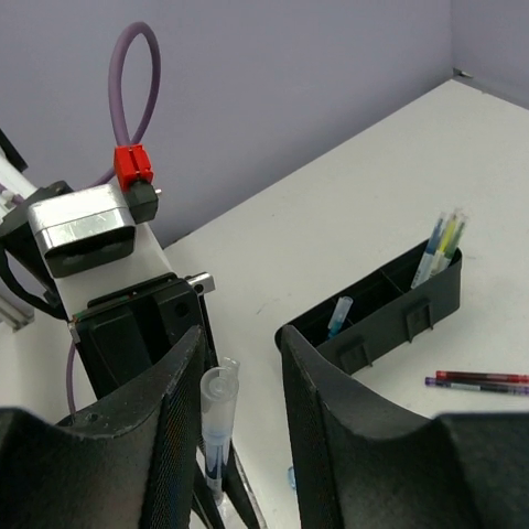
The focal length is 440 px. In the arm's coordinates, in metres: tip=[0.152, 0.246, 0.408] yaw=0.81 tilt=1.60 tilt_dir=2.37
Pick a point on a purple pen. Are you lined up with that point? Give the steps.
Purple pen: at (483, 386)
Spot straight below the gripper: below the picture
Offset right in the picture ≈ 0.134 m
Offset up in the picture ≈ 0.140 m
Picture right, in the arm's axes = (cos(yaw), sin(yaw)) = (cos(0.81), sin(0.81)) = (0.689, 0.724)
Picture up, in the arm's axes = (-sin(yaw), cos(yaw)) = (-0.724, 0.689)
Move = offset right * picture right + offset up * picture up = 0.134 * (0.689, 0.724) + 0.140 * (-0.724, 0.689) = (-0.009, 0.193) m
Goal = tip + move = (0.152, 0.246) + (-0.009, 0.193) = (0.143, 0.439) m
Length of the move = sqrt((-0.009)^2 + 0.193^2) = 0.193 m
Lined up (within 0.02 m)? 0.193 >= 0.02, so no
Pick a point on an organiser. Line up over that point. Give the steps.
Organiser: at (382, 314)
Spot straight below the gripper: below the picture
Offset right in the picture ≈ 0.045 m
Offset up in the picture ≈ 0.205 m
Picture right, in the arm's axes = (cos(yaw), sin(yaw)) = (cos(0.81), sin(0.81)) = (0.689, 0.724)
Picture up, in the arm's axes = (-sin(yaw), cos(yaw)) = (-0.724, 0.689)
Move = offset right * picture right + offset up * picture up = 0.045 * (0.689, 0.724) + 0.205 * (-0.724, 0.689) = (-0.117, 0.174) m
Goal = tip + move = (0.152, 0.246) + (-0.117, 0.174) = (0.035, 0.420) m
Length of the move = sqrt((-0.117)^2 + 0.174^2) = 0.210 m
Lined up already (within 0.02 m)? 0.210 >= 0.02, so no
